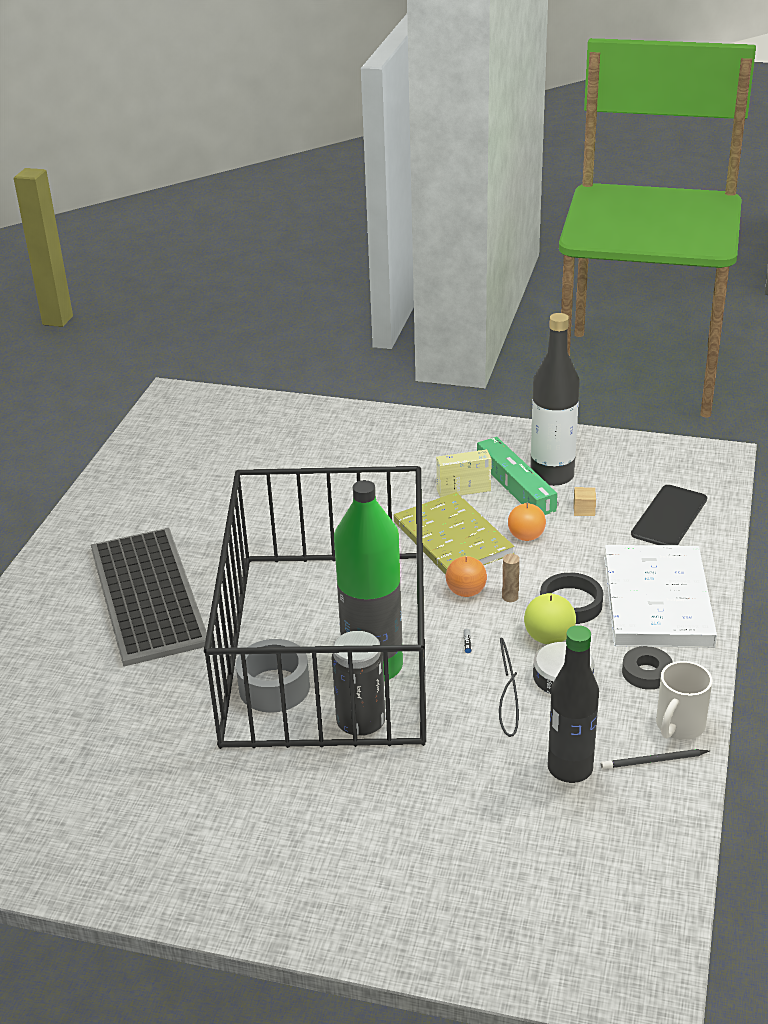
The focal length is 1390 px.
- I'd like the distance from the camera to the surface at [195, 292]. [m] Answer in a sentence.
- Along the camera's viewing axis, the surface at [195, 292] is 4.35 m out.
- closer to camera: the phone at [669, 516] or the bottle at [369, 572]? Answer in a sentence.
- Comparing the phone at [669, 516] with the bottle at [369, 572], the nearer to the camera is the bottle.
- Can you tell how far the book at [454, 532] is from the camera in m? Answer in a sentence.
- From where the picture was taken, the book at [454, 532] is about 2.24 m away.
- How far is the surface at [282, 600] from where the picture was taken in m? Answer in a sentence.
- The camera sees the surface at [282, 600] at a depth of 2.14 m.
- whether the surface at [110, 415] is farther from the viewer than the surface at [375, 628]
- Yep.
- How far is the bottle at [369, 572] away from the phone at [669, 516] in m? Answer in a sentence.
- A straight line from the bottle at [369, 572] to the phone at [669, 516] would be 0.64 m long.
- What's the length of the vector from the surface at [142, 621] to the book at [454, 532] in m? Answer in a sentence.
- The 3D distance between the surface at [142, 621] and the book at [454, 532] comes to 0.52 m.
